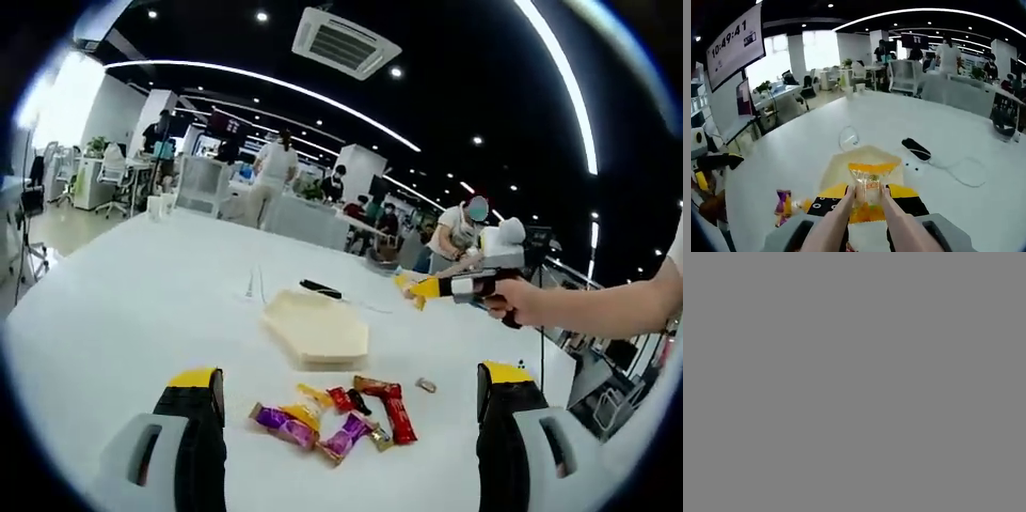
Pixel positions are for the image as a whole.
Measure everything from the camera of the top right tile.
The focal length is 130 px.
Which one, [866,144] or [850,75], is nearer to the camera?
[866,144]

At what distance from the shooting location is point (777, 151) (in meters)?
0.45

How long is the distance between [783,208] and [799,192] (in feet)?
0.23

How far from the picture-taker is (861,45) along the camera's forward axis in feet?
18.26

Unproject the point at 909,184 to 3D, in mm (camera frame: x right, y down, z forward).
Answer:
(128, 150, 278)

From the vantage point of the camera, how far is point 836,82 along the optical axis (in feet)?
14.32

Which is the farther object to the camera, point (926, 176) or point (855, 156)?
point (855, 156)

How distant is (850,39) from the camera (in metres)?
5.09

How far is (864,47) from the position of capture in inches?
223.73

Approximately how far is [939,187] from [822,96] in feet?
13.55

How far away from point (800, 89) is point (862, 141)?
2.08 metres

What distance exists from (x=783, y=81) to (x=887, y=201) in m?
4.80

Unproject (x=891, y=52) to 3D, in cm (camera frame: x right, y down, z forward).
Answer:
(95.6, -223.6, 327.9)

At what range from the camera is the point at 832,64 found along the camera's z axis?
502.9cm

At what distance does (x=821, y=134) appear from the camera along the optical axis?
53.7 centimetres

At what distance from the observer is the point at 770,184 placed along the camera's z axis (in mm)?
304

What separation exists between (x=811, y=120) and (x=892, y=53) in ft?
12.30

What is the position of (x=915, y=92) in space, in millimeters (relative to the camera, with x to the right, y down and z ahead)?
(882, -514, 1773)

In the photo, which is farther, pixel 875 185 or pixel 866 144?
pixel 866 144

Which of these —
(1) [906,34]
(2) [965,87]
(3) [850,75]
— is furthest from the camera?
(3) [850,75]

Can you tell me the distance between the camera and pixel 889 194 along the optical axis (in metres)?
0.08

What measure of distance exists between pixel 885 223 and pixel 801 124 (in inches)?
24.34

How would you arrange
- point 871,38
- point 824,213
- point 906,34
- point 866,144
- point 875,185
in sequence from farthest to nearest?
point 871,38, point 906,34, point 866,144, point 875,185, point 824,213
